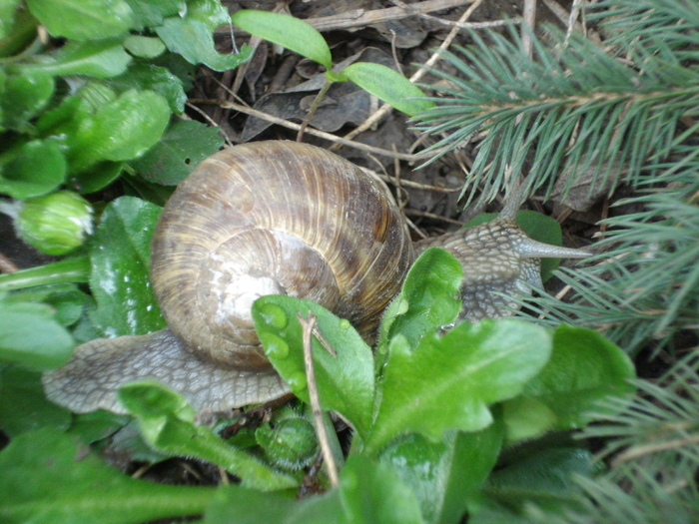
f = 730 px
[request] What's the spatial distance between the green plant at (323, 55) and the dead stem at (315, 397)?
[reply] 6 cm
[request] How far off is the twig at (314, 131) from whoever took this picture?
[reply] 14 cm
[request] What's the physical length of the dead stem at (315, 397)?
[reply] 2 cm
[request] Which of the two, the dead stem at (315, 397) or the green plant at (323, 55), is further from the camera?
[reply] The green plant
